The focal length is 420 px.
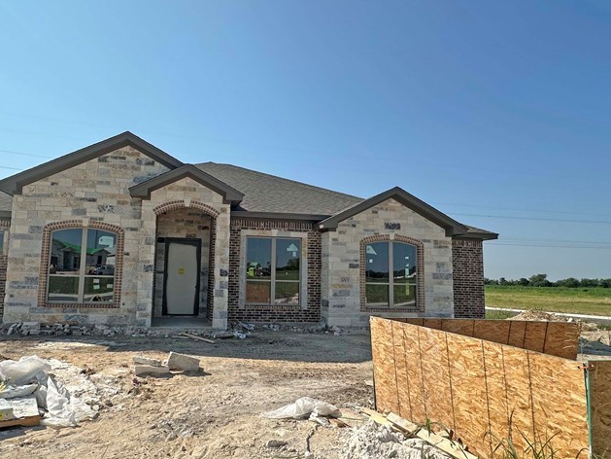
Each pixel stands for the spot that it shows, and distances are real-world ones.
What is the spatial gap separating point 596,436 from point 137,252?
11149 millimetres

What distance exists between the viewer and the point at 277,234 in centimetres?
1399

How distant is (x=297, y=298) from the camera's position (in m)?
14.1

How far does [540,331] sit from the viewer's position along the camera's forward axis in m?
7.53

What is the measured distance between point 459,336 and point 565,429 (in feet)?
4.16

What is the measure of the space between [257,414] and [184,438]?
1.17 metres

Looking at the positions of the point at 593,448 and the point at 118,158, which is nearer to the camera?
the point at 593,448

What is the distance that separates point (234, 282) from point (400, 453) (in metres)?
9.64

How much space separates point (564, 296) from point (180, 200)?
51832 millimetres

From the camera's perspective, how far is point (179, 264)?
1430 centimetres

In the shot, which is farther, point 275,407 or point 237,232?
point 237,232

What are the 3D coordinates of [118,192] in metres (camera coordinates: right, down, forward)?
(-5.74, -1.14, 11.98)

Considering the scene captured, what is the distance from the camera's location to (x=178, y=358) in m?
7.64

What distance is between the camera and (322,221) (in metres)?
14.3

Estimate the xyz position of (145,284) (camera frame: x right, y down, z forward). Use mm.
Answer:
(-4787, 1637, 11706)

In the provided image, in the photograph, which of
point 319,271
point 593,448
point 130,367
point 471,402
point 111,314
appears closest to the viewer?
point 593,448

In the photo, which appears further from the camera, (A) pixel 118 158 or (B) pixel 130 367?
(A) pixel 118 158

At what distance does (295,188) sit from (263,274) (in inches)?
211

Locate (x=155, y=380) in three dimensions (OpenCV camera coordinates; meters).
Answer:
(-2.68, 2.69, 7.04)

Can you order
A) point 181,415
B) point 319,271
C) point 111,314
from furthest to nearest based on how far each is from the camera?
point 319,271 > point 111,314 > point 181,415

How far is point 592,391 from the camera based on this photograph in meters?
3.52

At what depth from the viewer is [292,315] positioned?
13959 mm

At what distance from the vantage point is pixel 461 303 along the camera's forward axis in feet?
52.3
